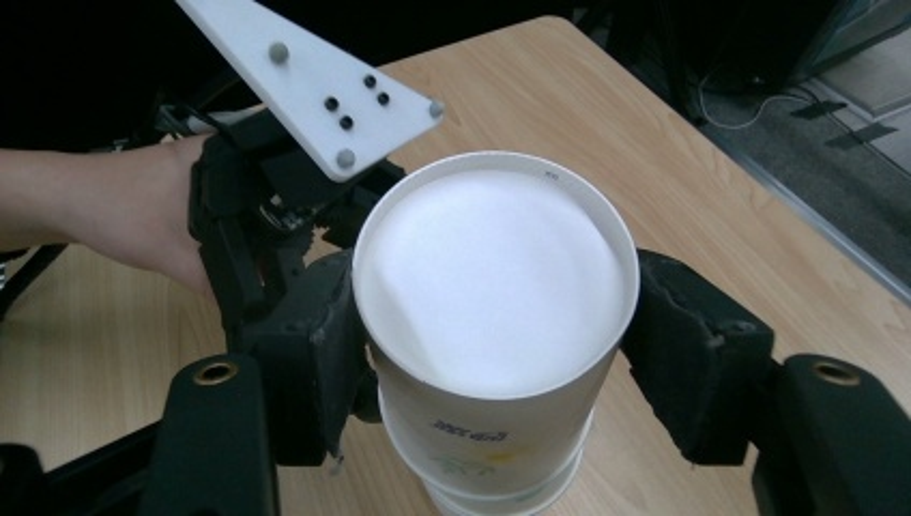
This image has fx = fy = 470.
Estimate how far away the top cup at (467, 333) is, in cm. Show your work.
Actual size ≈ 4.4 cm
Edge pixels: (366, 333), (624, 333)
Size in pixels = 624 - 366 = 258 px
Depth = focal length * actual size / size in pixels = 470 * 4.4 / 258 = 8.0 cm
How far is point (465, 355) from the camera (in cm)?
8.0
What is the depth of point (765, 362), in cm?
6.8
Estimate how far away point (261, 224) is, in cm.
18.0
